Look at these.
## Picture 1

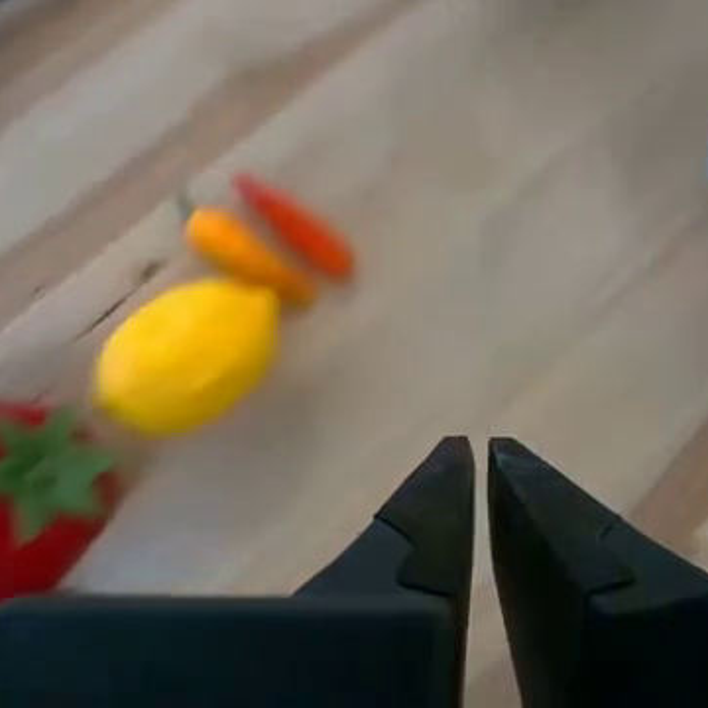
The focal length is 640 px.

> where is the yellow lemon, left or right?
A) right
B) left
B
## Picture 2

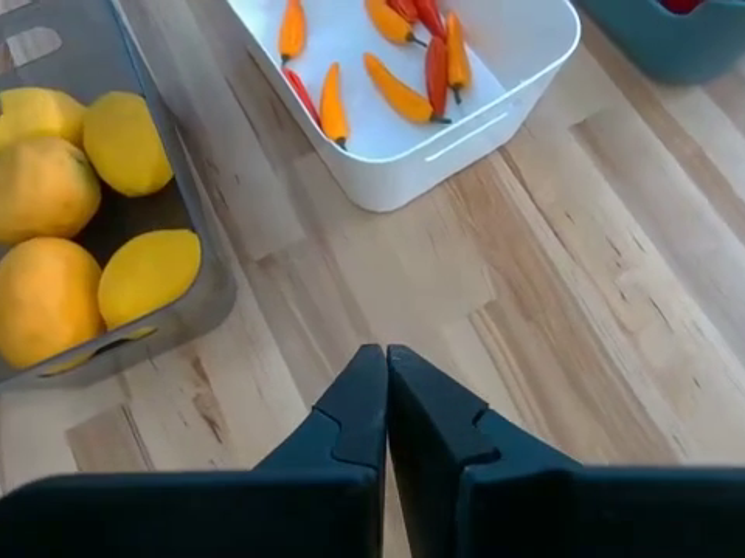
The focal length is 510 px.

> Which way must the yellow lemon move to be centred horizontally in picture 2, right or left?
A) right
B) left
A
